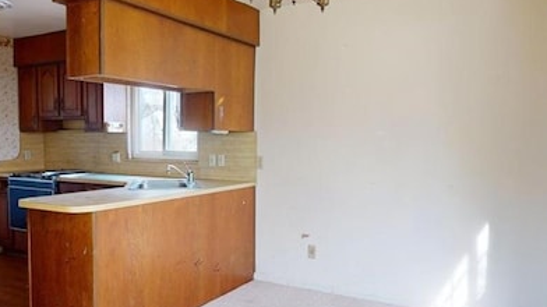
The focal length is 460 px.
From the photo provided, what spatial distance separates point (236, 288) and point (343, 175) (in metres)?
1.35

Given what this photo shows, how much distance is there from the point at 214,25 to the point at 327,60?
98 cm

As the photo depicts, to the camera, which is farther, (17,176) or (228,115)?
(17,176)

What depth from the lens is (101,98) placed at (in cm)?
492

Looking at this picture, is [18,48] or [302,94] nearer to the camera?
[302,94]

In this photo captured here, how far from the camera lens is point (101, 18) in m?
2.75

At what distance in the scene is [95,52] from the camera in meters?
2.78

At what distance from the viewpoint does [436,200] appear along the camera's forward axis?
11.5 feet

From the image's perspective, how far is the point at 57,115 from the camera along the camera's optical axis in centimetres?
529

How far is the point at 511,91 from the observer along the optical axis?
323cm

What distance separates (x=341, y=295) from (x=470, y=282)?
1.03 metres

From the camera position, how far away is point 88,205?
270 centimetres

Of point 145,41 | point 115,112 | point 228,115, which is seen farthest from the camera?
point 115,112

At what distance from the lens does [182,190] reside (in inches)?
137

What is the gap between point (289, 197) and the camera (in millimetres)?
4108

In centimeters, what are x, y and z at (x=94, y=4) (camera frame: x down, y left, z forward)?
(-88, 107, 276)

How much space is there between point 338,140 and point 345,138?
6cm

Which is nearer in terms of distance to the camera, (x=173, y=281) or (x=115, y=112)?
(x=173, y=281)

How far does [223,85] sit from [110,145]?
2.12 metres

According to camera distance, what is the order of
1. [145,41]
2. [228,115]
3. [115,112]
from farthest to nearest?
[115,112]
[228,115]
[145,41]

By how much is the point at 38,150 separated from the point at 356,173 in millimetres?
4147

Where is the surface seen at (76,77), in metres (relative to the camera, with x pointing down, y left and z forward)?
(-0.47, 1.23, 2.89)

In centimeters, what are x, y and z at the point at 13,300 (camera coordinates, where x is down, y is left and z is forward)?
(117, 207, 370)
